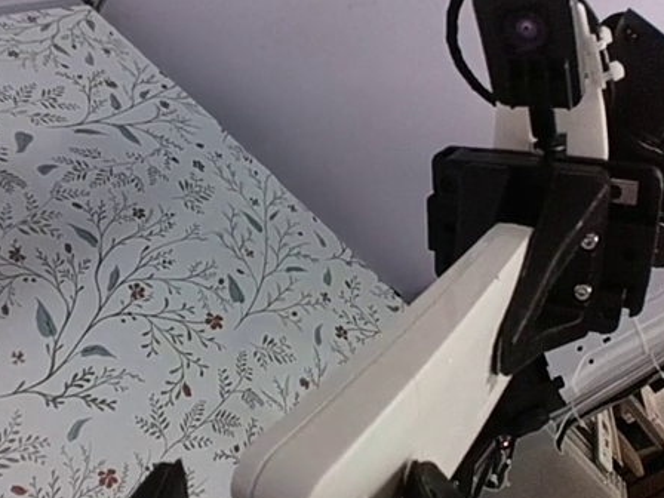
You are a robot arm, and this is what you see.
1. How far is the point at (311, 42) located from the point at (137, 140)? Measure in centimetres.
Estimated: 26.3 cm.
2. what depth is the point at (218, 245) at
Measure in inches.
It's roughly 19.9 in from the lens.
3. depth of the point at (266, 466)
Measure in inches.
2.8 in, roughly.
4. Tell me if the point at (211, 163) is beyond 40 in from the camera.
No.
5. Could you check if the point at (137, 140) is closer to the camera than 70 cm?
Yes.
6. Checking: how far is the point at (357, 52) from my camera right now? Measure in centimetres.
It's 61.2 cm away.
